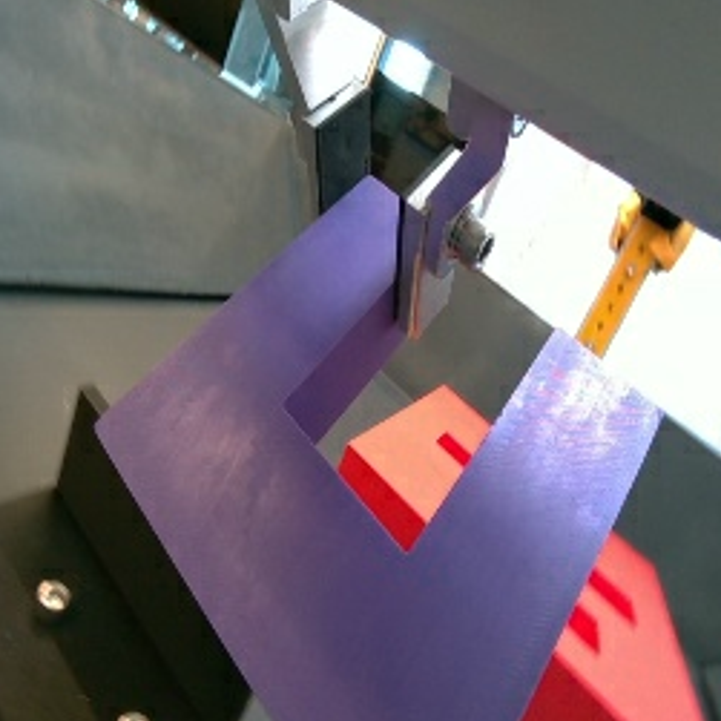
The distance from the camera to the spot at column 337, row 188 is 8.1 inches.
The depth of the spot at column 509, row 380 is 21.1 inches.
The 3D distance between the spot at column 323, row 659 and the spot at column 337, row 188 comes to 5.8 inches.
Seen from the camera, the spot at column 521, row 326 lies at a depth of 21.0 inches.
